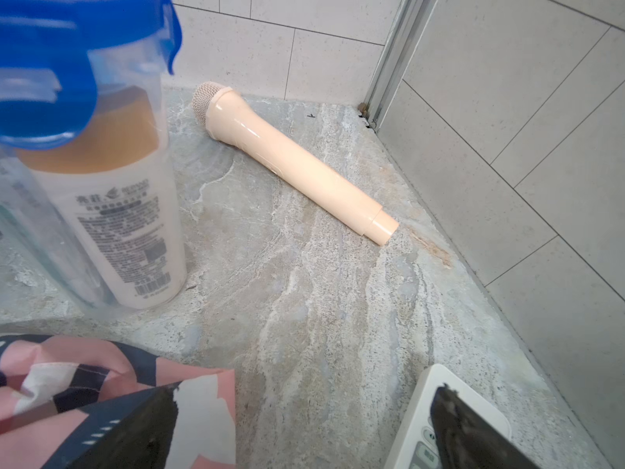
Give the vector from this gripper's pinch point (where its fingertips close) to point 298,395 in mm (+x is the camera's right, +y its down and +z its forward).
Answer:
(-2, 36, 65)

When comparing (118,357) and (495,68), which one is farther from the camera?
(495,68)

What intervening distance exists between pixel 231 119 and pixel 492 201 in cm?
30.0

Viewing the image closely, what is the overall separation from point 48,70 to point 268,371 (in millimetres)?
157

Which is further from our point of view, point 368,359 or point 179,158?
point 179,158

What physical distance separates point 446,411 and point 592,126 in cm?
28.7

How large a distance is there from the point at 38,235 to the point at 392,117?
47.0 cm

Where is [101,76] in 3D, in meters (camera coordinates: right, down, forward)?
(-0.056, -0.039, 0.069)

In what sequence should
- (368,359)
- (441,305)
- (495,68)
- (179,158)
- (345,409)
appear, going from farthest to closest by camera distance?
(495,68)
(179,158)
(441,305)
(368,359)
(345,409)

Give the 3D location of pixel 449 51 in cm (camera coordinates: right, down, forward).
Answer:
(17.2, -21.7, 36.2)

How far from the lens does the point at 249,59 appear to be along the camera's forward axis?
377mm

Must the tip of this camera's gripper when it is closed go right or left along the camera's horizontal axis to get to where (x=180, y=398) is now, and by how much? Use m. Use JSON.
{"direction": "left", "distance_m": 0.061}

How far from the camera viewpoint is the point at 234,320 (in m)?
0.17

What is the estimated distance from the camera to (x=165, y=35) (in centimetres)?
8.2

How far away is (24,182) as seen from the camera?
0.258 feet

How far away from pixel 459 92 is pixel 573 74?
112 mm

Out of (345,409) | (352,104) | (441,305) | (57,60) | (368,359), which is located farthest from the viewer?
(352,104)

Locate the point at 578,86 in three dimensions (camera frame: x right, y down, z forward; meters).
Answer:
(0.229, -0.119, 0.252)

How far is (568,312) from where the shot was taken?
0.26 m

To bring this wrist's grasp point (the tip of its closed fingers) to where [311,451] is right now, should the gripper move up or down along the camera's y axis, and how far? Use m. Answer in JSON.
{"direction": "down", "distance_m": 0.056}

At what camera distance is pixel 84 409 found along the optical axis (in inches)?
4.07

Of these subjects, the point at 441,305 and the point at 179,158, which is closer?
the point at 441,305

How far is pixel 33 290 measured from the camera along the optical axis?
15.0 centimetres

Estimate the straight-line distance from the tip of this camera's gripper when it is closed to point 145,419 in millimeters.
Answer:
47

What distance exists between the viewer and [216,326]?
0.17 m

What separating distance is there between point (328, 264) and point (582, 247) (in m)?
0.23

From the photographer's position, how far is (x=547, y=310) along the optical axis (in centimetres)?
27.4
